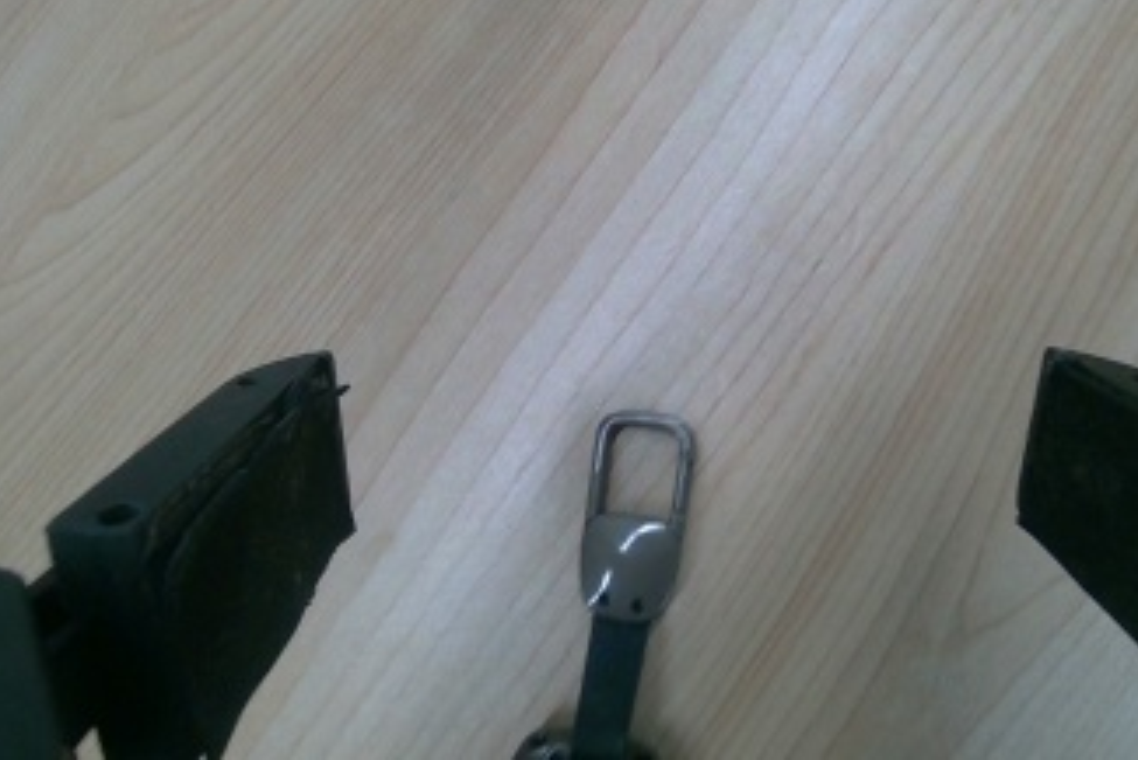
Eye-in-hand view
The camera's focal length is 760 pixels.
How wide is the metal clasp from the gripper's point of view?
20 mm
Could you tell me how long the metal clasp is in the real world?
41 mm
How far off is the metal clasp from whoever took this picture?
154 mm
